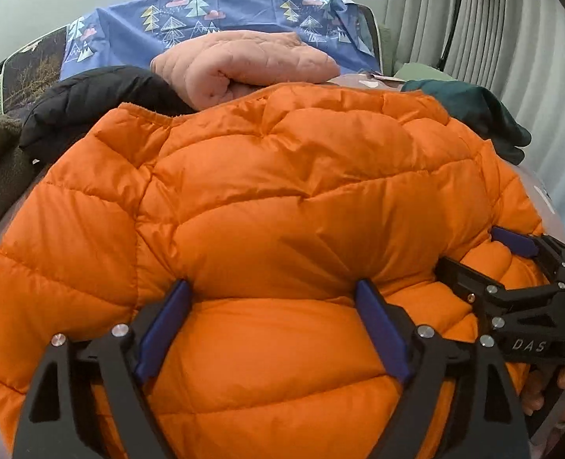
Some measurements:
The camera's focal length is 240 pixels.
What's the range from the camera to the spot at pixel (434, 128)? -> 0.151 meters.
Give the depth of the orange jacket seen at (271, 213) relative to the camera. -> 0.108 meters.
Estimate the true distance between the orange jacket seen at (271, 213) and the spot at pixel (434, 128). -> 0.152 meters.
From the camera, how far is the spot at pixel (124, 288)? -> 0.091 meters.
